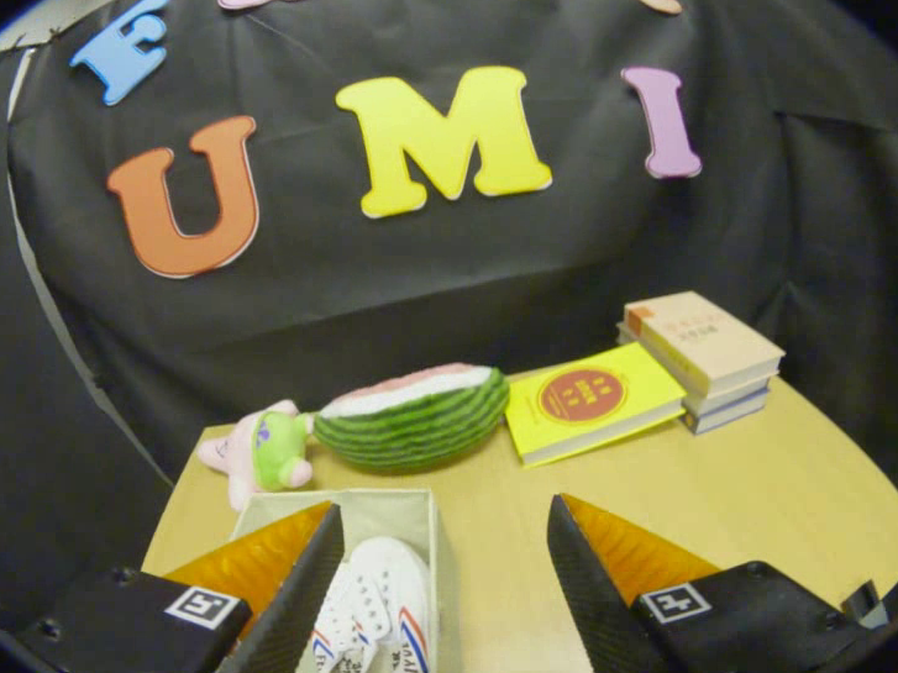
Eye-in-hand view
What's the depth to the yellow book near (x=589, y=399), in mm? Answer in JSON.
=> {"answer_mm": 574}
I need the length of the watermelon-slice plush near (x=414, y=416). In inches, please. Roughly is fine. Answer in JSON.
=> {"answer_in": 11}
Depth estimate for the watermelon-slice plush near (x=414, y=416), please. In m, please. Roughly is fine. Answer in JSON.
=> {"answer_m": 0.51}
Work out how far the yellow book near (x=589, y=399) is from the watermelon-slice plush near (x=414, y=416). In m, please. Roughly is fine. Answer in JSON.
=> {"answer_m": 0.27}
